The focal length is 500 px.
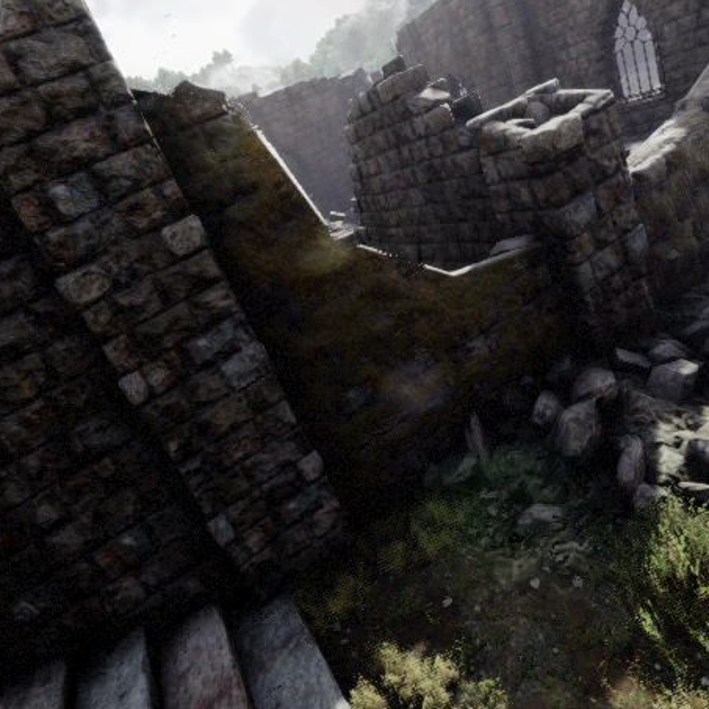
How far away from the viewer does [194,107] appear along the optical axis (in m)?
4.77

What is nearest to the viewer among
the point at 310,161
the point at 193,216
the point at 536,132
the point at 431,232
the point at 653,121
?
the point at 193,216

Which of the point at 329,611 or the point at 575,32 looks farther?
the point at 575,32

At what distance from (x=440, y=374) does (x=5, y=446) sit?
477cm

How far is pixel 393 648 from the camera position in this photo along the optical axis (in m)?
4.90

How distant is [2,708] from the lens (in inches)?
206

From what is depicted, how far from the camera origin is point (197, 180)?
4.98 m

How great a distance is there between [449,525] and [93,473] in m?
3.92

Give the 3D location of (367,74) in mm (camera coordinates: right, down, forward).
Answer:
(735, -16108, 27300)

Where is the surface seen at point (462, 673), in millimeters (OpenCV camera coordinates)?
(927, 2685, 4505)

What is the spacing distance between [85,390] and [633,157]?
8.52 meters

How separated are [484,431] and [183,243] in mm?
4422

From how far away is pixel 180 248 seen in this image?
472 cm

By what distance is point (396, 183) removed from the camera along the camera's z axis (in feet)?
33.8

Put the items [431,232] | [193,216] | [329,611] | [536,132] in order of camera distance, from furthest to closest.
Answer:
1. [431,232]
2. [536,132]
3. [329,611]
4. [193,216]

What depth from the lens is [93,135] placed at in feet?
14.1

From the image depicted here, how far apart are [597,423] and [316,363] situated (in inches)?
132

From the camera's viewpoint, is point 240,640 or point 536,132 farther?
point 536,132

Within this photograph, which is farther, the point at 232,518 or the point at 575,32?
the point at 575,32

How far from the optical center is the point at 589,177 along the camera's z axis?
6.44 meters

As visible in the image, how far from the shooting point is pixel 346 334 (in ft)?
19.5

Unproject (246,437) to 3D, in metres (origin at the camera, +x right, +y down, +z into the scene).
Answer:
(-1.14, 0.85, 5.46)

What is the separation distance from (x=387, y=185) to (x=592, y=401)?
6.66 metres
